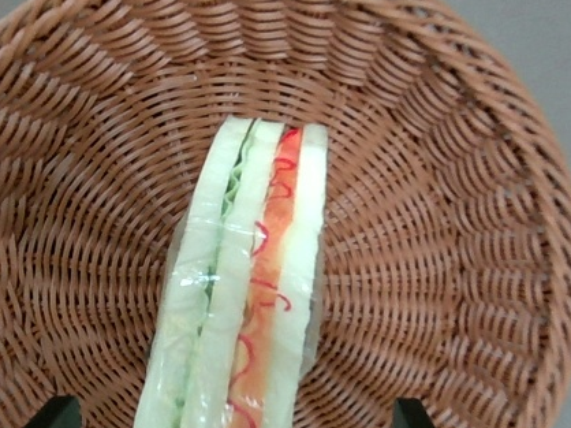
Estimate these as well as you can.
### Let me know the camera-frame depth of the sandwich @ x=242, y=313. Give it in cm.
17.2cm

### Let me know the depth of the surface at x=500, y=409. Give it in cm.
23.5cm

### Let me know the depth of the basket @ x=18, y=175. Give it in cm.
24.4cm

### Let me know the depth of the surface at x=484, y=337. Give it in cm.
25.0cm

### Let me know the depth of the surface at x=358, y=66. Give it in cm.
23.6cm

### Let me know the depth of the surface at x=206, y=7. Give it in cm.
21.8cm

